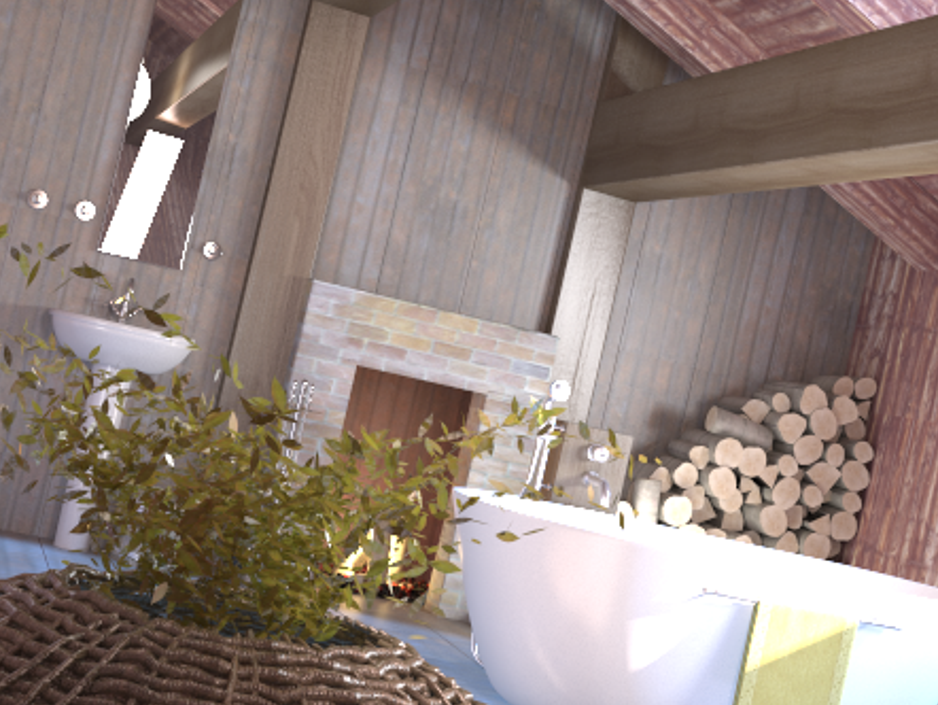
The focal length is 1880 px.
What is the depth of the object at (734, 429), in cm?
839.7
